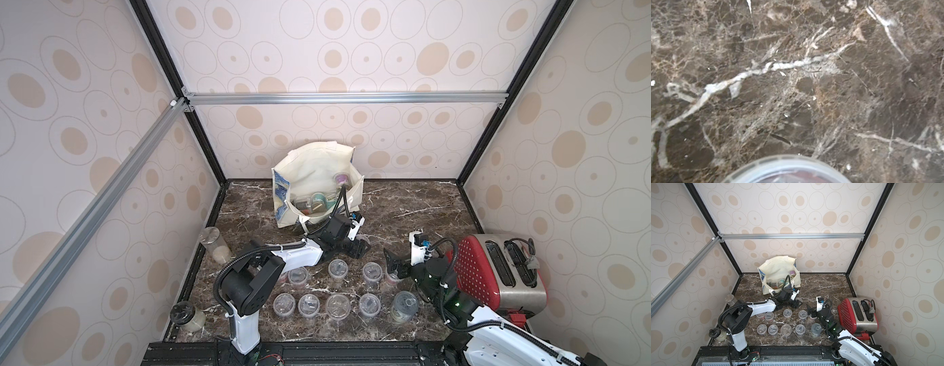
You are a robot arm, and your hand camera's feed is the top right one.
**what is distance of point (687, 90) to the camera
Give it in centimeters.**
Looks like 17.0 centimeters.

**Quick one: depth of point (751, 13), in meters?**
0.211 meters from the camera.

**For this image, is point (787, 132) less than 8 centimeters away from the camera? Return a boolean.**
False

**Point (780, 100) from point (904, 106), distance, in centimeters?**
They're about 12.3 centimeters apart.

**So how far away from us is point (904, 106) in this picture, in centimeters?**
Maybe 23.6 centimeters.

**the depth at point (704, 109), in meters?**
It's about 0.170 meters away.

